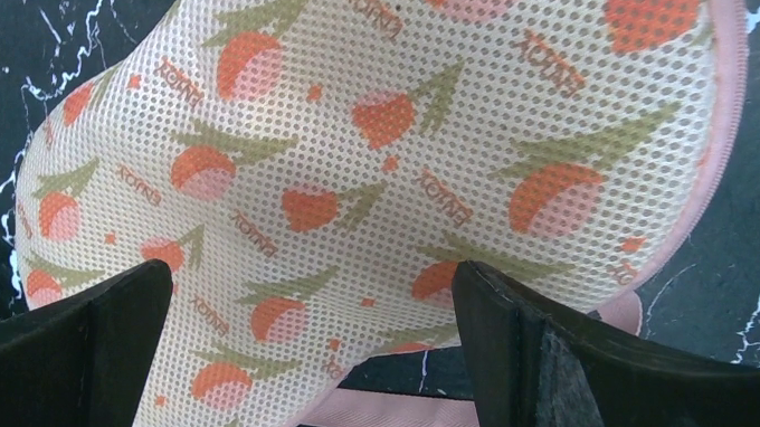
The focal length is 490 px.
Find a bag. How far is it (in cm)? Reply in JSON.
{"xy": [388, 131], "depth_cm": 16.0}
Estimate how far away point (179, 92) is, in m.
0.180
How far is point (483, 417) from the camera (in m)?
0.122
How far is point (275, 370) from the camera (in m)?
0.201
